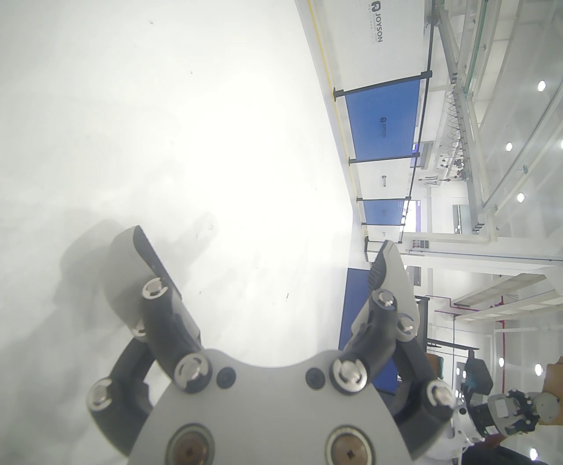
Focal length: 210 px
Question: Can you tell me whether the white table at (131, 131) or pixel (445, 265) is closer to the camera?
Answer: the white table at (131, 131)

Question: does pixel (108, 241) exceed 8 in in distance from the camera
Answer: nope

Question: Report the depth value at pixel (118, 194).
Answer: about 10.9 cm

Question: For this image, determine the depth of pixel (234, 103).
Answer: about 18.4 cm

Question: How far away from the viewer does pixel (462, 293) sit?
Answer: about 761.1 cm

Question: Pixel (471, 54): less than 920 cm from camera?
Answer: yep

